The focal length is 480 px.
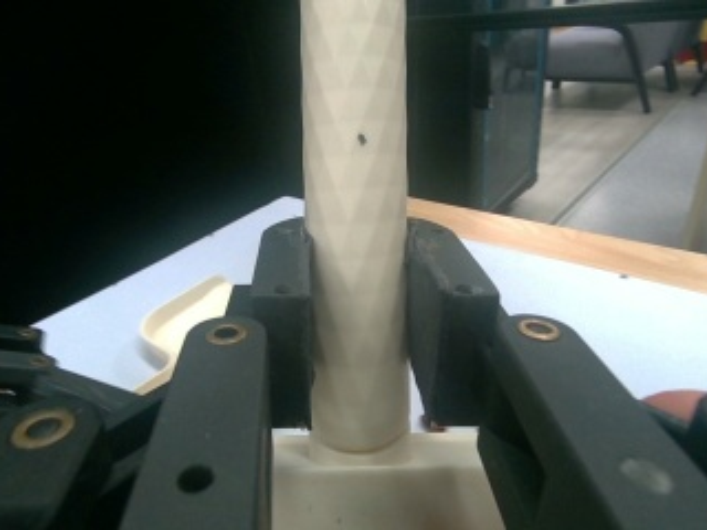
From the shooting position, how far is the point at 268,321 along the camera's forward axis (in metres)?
0.074

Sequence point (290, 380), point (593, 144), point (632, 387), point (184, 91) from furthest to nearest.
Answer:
1. point (593, 144)
2. point (184, 91)
3. point (632, 387)
4. point (290, 380)

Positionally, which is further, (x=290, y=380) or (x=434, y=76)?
(x=434, y=76)

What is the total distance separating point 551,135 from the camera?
9.848 feet

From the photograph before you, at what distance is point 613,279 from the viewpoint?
40.5cm

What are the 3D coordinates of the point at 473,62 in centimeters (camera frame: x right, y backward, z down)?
(34.5, -141.3, -58.6)

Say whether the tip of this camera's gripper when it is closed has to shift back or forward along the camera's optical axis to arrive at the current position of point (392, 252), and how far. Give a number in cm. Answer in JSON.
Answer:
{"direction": "back", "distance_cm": 1.9}

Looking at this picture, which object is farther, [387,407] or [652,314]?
[652,314]

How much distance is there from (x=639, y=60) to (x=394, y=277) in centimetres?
360.1

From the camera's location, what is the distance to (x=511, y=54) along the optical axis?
5.425 feet

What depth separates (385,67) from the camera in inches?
3.54

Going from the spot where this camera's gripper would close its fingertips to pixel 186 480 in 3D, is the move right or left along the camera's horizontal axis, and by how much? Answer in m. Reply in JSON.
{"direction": "left", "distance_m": 0.018}

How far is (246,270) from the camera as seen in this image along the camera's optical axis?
47.3 centimetres

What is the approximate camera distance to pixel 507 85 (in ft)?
5.538

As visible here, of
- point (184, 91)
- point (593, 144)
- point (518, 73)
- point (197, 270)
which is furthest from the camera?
point (593, 144)

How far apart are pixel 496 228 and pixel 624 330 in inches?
7.91

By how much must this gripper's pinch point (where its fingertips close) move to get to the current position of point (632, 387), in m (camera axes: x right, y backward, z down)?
(0.170, -0.193, 0.069)

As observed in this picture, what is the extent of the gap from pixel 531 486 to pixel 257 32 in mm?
1032

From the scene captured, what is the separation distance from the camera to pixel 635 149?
268.3 cm

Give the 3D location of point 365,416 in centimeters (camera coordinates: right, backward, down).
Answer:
(0.2, -8.6, 2.7)

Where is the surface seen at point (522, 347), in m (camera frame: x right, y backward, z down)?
(0.024, -0.072, 0.012)

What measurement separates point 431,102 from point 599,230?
923 mm

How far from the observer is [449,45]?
139.0cm

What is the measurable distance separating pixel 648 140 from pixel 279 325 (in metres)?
3.241

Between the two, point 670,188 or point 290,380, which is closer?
point 290,380

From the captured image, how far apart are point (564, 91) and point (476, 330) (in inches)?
174.99

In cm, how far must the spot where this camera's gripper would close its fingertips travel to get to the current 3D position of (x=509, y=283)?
32.7
